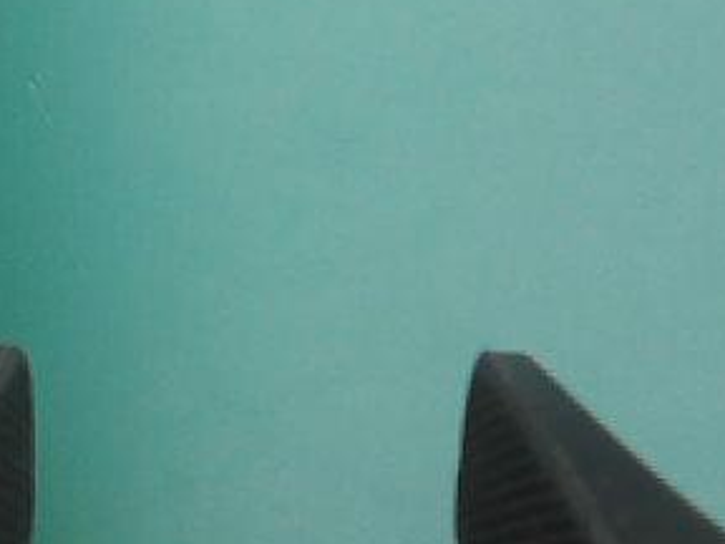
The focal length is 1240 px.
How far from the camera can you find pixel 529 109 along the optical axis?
1.273 ft

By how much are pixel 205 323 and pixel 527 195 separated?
0.103 metres

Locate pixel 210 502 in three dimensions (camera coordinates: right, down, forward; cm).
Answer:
(-4.3, 6.3, 35.4)

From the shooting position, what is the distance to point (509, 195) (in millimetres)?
378

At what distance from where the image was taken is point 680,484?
13.52 inches

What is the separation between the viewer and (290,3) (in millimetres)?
412

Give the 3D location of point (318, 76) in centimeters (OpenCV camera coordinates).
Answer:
(-1.4, -6.3, 40.0)

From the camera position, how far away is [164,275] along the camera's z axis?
0.380m

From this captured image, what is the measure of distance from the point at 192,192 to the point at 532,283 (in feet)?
0.353

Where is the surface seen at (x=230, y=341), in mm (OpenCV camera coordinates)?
(-39, 20, 370)

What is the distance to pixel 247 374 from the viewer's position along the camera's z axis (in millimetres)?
366

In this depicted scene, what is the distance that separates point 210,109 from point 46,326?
0.285 ft

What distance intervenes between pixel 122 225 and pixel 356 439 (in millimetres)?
100

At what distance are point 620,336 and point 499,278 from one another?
1.42 inches

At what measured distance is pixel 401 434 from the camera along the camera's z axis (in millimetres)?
355

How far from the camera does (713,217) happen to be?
369mm

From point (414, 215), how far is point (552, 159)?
4.5 centimetres

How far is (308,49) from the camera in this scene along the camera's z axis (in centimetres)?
40.5
